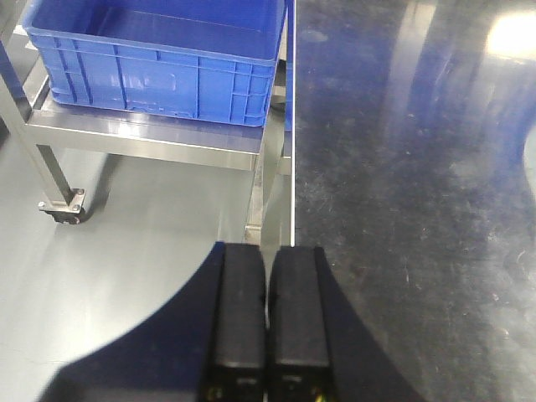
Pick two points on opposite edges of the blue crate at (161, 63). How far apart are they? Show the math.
True size ≈ 39.8 cm
Edges: (44, 63), (275, 63)
Size in pixels = 275 - 44 = 231 px
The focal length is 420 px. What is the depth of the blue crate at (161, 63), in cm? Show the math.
Depth = focal length × true size / size in pixels = 420 × 39.8 / 231 = 72.4 cm
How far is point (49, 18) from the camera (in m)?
0.74
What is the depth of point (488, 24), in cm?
41.2
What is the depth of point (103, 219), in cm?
114.6
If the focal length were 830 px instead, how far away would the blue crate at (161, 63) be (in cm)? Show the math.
Depth = focal length × true size / size in pixels = 830 × 39.8 / 231 = 143.0 cm
